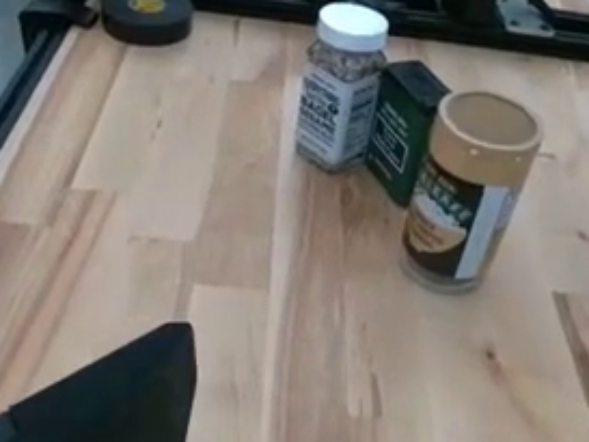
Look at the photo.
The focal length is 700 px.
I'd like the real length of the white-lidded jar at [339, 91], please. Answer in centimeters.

Approximately 11.2 centimetres

